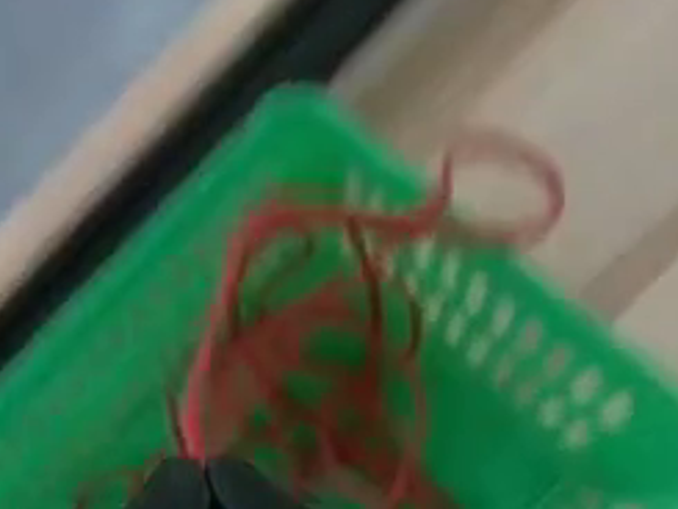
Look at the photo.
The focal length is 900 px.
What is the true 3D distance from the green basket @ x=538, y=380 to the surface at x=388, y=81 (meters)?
0.095 m.
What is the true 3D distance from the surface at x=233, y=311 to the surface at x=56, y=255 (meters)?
0.056 m.
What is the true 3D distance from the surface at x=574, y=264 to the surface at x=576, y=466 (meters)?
0.051 m.
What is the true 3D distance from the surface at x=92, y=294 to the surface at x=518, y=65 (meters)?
0.130 m.
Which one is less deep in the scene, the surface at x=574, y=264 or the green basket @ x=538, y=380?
The green basket @ x=538, y=380.
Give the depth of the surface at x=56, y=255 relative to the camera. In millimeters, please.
237 mm.
